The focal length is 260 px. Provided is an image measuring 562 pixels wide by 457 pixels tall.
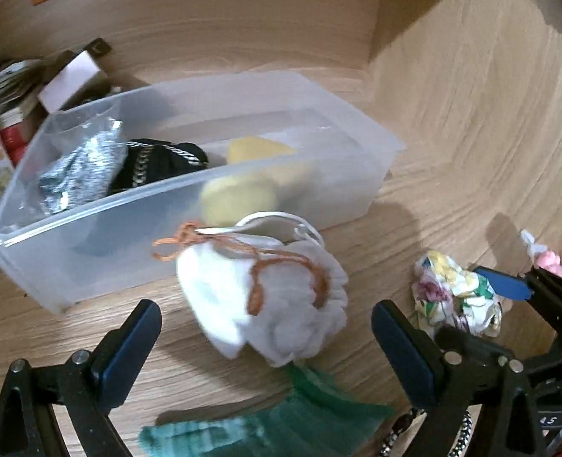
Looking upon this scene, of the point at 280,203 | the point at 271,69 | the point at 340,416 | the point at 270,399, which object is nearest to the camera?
the point at 340,416

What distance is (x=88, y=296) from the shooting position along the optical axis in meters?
0.128

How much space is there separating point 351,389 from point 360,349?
0.082ft

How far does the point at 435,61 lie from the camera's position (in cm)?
27.4

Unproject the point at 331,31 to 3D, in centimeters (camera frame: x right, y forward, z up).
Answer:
(8.8, 32.6, 31.5)

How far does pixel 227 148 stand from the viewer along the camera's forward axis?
0.836 ft

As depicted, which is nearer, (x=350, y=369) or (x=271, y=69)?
(x=350, y=369)

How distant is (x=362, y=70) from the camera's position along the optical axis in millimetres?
401

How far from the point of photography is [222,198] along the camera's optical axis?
123 millimetres

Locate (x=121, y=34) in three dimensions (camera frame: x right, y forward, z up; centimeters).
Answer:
(-18.9, 20.5, 24.0)

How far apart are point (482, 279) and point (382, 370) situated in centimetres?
11.0

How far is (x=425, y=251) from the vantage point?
0.193 metres

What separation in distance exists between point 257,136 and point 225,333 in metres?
0.231

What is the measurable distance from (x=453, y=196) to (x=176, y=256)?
0.956ft

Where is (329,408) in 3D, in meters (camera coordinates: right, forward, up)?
(0.023, 0.095, -0.080)

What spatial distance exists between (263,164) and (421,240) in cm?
15.8

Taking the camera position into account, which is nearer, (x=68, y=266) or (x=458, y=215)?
(x=68, y=266)

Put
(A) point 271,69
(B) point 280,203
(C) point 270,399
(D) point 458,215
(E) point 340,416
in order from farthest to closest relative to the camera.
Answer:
(A) point 271,69, (D) point 458,215, (B) point 280,203, (C) point 270,399, (E) point 340,416

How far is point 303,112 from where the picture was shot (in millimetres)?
249

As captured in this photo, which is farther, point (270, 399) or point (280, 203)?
point (280, 203)

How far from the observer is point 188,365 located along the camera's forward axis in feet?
0.390

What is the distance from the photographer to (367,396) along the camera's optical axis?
116 mm

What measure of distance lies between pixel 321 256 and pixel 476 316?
0.124m
